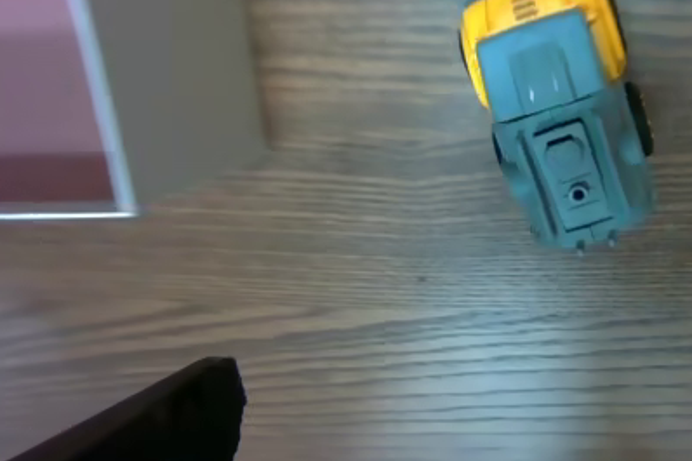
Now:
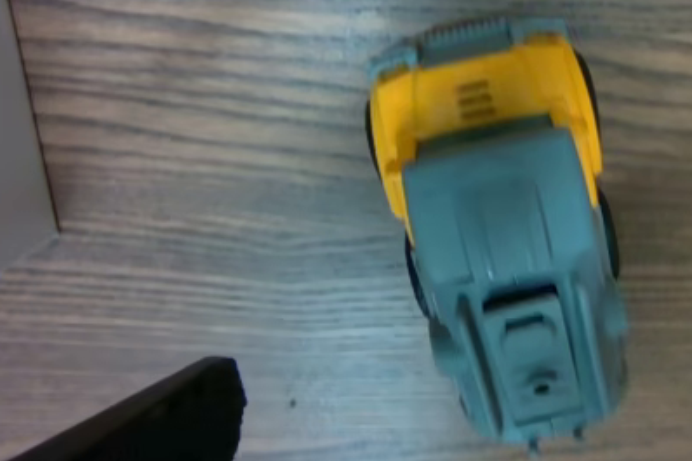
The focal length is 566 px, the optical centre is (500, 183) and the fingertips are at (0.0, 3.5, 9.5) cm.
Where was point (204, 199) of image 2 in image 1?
[357, 119]
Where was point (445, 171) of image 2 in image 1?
[502, 42]
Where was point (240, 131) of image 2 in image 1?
[380, 67]
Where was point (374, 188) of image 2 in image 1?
[469, 97]
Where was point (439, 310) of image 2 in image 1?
[507, 149]
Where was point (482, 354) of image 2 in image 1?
[535, 171]
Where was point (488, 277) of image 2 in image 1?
[534, 113]
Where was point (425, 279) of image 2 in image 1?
[496, 126]
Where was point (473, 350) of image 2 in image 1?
[529, 167]
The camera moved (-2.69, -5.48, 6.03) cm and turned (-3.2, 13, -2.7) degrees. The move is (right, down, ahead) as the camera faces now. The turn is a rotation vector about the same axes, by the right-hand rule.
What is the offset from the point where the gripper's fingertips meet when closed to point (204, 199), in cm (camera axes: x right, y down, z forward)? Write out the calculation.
In image 1: (357, 119)
Lens distortion: small
Without the rotation = (357, 119) rotated by (3.2, -13, 2.7) degrees = (212, 69)
Disparity in y = 69 - 199 = -130 px
Pixels from centre = 69 - 183 = -114 px
Depth = (focal length × move down - pixels from centre × move ahead) / disparity = (566 × (-5.48) - (-114) × 6.03) / (-130) = (-3101.68 - (-687.42)) / (-130) = -2414.26 / (-130) = 18.6 cm
Right of the camera = (x - centre x) × depth / focal length = (204 - 500) × 18.6 / 566 = -9.7 cm
Down from the camera = (y - centre y) × depth / focal length = (199 - 183) × 18.6 / 566 = 0.5 cm
From the fingertips = (right, down, depth) - fingertips = (-9.7, 0.5, 18.6) - (0.0, 3.5, 9.5) = (-9.7, -3.0, 9.1) cm
If I closed now, would that point be between the fingertips? no
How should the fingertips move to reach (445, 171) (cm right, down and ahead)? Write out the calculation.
In image 1: (502, 42)
Lens distortion: small
Without the rotation = (502, 42) rotated by (3.2, -13, 2.7) degrees = (378, 1)
Disparity in y = 1 - 171 = -170 px
Pixels from centre = 1 - 183 = -182 px
Depth = (focal length × move down - pixels from centre × move ahead) / disparity = (566 × (-5.48) - (-182) × 6.03) / (-170) = (-3101.68 - (-1097.46)) / (-170) = -2004.22 / (-170) = 11.8 cm
Right of the camera = (x - centre x) × depth / focal length = (445 - 500) × 11.8 / 566 = -1.1 cm
Down from the camera = (y - centre y) × depth / focal length = (171 - 183) × 11.8 / 566 = -0.3 cm
From the fingertips = (right, down, depth) - fingertips = (-1.1, -0.3, 11.8) - (0.0, 3.5, 9.5) = (-1.1, -3.8, 2.3) cm
If I closed now, would that point be between the fingertips? no
